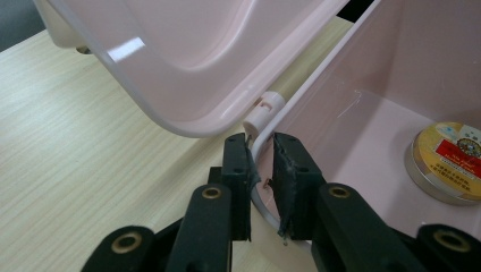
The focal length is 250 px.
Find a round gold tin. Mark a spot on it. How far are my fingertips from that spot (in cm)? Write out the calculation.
Where the fingertips would meet: at (261, 152), depth ≈ 11.4 cm
Round gold tin: at (448, 162), depth ≈ 21.5 cm
Forward = object depth - fingertip depth = 21.5 - 11.4 = 10.1 cm
Right of the fingertips ≈ 17.3 cm
Down from the fingertips ≈ 1.6 cm
Straight-line distance = √(forward² + right² + down²) = √(10.1² + 17.3² + 1.6²) = 20.1 cm
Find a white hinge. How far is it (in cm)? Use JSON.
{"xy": [262, 111], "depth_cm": 11.7}
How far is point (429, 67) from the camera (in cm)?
23.2
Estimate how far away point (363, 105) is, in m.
0.271
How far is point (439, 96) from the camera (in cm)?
24.3
